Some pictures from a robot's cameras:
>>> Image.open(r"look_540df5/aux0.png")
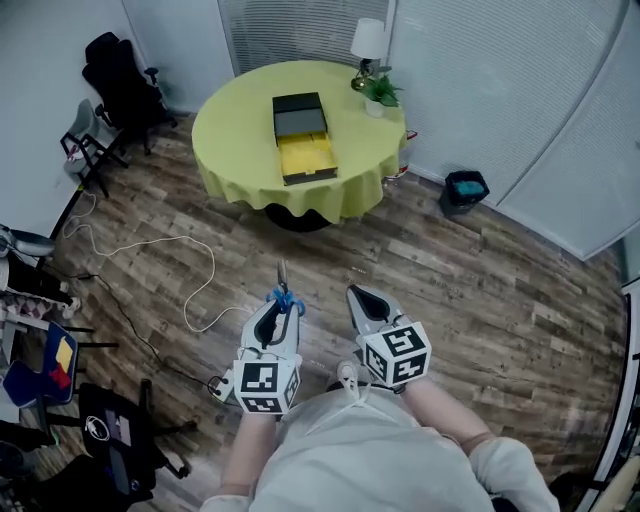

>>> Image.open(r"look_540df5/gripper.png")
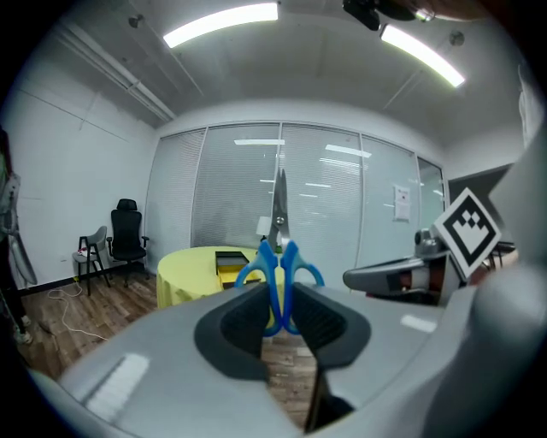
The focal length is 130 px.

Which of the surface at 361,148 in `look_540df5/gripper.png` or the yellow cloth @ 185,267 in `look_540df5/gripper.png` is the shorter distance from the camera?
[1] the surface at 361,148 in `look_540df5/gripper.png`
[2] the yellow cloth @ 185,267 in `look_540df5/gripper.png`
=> [2] the yellow cloth @ 185,267 in `look_540df5/gripper.png`
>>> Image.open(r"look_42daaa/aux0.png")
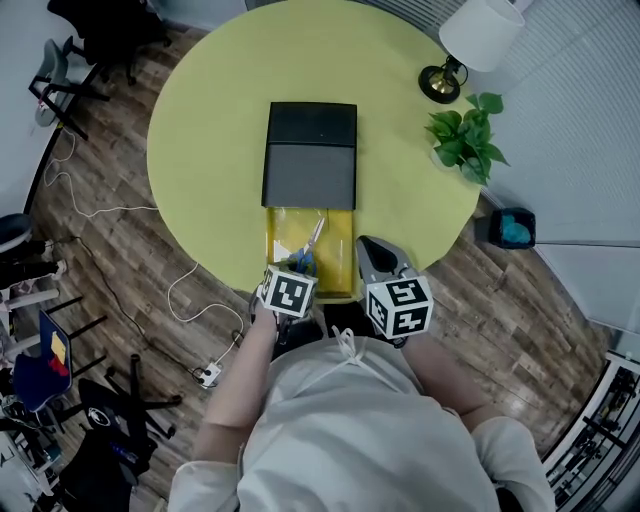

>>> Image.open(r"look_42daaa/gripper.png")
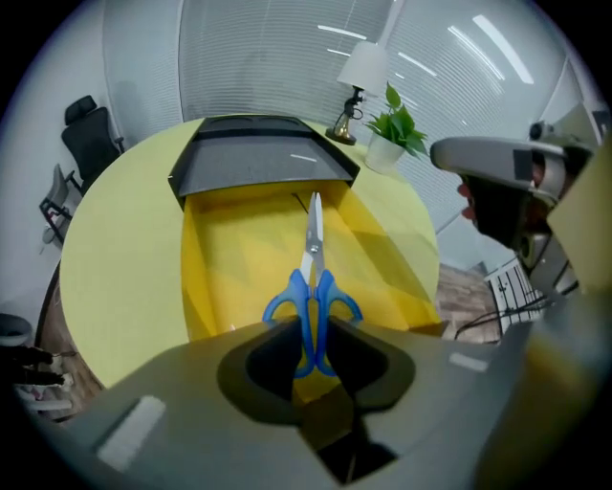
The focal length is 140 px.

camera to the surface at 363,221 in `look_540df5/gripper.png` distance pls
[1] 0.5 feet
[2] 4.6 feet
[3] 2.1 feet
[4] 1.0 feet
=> [2] 4.6 feet
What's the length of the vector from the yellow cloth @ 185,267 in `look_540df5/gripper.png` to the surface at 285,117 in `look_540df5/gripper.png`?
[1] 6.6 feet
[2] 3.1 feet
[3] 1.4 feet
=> [1] 6.6 feet
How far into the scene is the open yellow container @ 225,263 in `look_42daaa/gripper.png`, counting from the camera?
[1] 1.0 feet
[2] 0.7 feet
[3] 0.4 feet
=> [3] 0.4 feet
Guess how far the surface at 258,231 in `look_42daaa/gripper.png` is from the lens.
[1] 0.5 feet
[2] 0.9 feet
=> [1] 0.5 feet
